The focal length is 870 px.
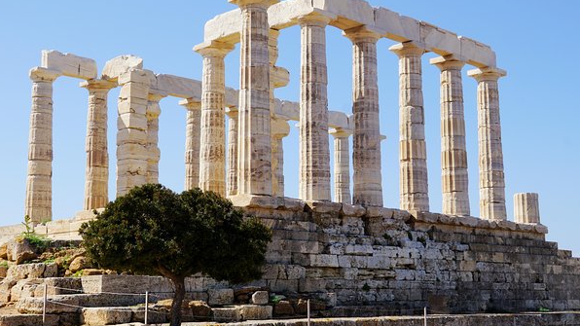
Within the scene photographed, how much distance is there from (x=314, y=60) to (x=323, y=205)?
16.9ft

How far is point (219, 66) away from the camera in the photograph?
33.2 meters

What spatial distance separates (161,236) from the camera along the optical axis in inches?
741

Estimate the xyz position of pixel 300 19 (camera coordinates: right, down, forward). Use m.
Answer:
(0.35, -4.95, 30.07)

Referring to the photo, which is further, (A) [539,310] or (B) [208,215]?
(A) [539,310]

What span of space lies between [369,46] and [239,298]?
11.7 m

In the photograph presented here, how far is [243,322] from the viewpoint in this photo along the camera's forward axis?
2207cm

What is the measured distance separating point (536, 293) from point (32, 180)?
21.4 meters

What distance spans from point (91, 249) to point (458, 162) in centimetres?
2016

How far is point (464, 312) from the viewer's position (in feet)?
103

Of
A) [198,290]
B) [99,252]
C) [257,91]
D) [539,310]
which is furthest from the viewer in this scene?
[539,310]

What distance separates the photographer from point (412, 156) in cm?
3347

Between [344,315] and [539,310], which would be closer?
[344,315]

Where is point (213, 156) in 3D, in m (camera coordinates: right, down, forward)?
(-2.87, -0.26, 32.70)

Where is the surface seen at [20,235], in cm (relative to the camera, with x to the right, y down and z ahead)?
(-900, 241, 2917)

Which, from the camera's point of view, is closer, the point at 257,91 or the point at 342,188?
the point at 257,91

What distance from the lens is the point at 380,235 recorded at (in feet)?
99.3

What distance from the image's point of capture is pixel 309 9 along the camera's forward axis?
29537 millimetres

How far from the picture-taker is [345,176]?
1755 inches

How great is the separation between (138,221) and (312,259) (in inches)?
374

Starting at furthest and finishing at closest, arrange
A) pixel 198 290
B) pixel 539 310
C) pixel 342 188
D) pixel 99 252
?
pixel 342 188
pixel 539 310
pixel 198 290
pixel 99 252

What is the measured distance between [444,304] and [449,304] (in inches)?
47.6

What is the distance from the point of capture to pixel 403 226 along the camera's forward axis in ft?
102
